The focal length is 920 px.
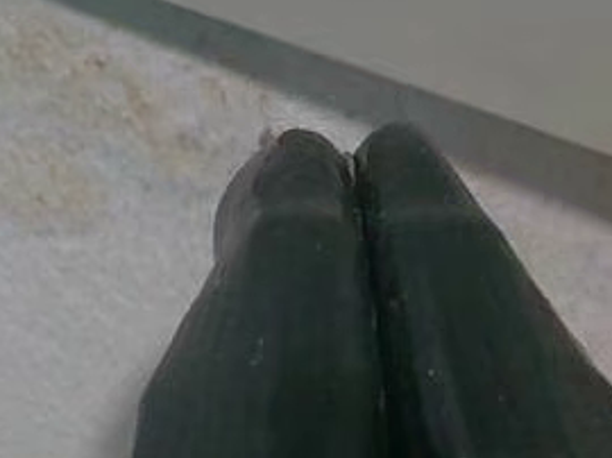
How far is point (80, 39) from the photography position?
13.1 cm

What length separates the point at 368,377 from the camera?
0.066m

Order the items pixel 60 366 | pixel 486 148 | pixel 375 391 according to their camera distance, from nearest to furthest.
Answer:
pixel 375 391, pixel 486 148, pixel 60 366

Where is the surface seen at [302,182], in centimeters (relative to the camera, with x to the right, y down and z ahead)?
(0.0, -0.5, 9.6)

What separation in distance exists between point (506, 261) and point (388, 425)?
0.94 inches

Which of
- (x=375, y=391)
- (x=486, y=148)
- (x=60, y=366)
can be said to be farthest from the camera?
(x=60, y=366)

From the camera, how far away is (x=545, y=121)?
0.325 ft

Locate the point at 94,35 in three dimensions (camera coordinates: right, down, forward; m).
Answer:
(-0.030, -0.028, 0.129)

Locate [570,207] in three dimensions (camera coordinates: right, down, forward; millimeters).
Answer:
(30, -3, 107)

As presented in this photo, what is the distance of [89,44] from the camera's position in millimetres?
130

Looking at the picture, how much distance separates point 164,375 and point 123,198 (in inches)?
3.19

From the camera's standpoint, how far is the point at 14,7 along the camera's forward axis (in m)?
0.133

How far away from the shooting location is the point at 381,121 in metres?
0.112

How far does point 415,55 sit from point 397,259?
32mm

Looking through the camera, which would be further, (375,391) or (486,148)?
(486,148)

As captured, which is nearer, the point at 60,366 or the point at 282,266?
the point at 282,266

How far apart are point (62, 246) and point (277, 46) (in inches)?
2.42

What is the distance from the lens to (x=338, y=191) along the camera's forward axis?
96 mm

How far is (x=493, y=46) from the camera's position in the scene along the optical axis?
0.098 meters

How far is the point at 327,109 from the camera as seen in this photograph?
116 mm

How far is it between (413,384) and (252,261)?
1.7 cm

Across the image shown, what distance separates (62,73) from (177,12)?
0.085ft
